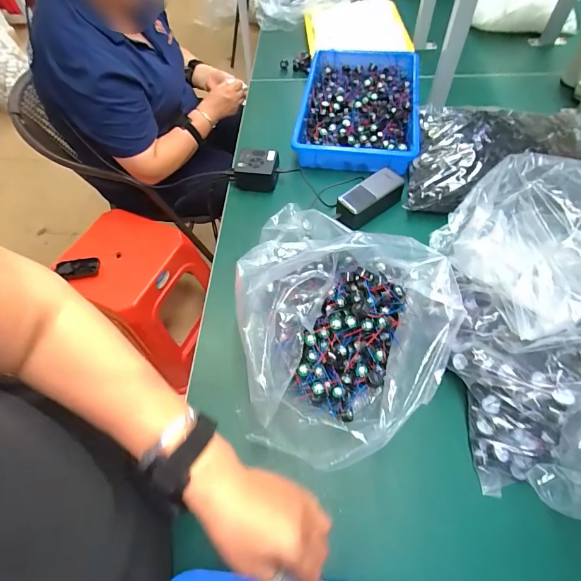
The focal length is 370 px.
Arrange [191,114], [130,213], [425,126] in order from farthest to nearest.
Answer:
[130,213], [191,114], [425,126]

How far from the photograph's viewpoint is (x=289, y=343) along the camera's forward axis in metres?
0.44

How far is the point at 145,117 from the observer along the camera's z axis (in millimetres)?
889

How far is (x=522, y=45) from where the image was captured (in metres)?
1.03

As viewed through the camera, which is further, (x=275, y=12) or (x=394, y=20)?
(x=275, y=12)

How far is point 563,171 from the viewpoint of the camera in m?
0.49

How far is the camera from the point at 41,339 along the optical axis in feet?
0.87

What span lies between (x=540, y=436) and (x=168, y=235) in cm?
94.9

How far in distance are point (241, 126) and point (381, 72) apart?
38.8cm

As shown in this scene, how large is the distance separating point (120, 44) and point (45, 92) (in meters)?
0.20

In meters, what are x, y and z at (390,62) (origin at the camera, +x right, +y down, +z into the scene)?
(0.241, -0.550, 0.898)

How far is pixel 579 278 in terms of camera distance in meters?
0.43

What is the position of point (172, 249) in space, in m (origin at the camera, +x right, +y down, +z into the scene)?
(-0.330, -0.115, 1.041)

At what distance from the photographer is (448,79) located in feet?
2.67

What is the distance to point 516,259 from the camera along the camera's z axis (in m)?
0.45

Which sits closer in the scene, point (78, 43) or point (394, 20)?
point (78, 43)

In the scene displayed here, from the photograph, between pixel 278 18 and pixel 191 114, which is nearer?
pixel 191 114

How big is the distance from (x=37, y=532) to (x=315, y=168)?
0.73 metres

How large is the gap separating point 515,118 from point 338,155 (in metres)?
0.32

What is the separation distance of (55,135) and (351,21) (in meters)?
0.95

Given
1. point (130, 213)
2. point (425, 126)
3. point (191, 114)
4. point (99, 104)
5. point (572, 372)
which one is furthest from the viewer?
point (130, 213)

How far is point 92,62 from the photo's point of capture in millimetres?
790

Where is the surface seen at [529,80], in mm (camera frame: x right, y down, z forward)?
(592, -521, 924)
